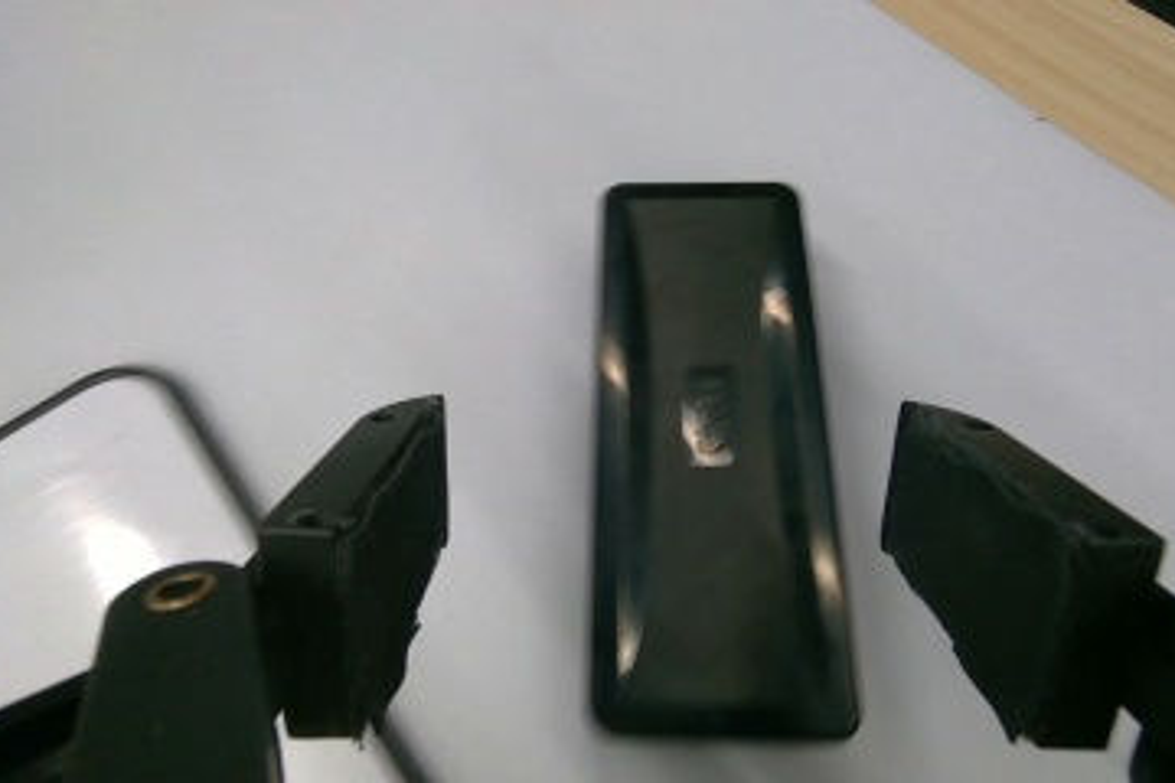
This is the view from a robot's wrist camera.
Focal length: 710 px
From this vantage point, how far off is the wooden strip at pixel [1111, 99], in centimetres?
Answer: 21.7 centimetres
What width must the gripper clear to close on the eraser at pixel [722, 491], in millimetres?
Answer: 47 millimetres
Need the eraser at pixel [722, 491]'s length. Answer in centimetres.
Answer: 11.9 centimetres
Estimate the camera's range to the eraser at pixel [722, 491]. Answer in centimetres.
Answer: 14.0 centimetres
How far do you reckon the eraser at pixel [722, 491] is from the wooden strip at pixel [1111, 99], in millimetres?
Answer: 190 millimetres
